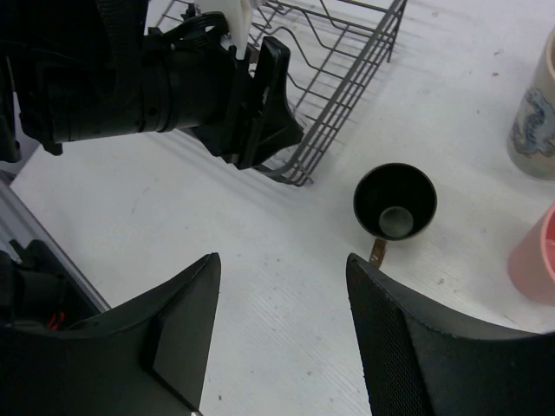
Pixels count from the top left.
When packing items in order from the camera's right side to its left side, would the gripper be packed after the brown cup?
yes
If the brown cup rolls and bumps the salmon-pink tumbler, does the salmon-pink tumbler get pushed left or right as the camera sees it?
right
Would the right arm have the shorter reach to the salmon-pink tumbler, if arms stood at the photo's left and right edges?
yes
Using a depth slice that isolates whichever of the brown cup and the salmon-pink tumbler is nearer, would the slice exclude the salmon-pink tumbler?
no
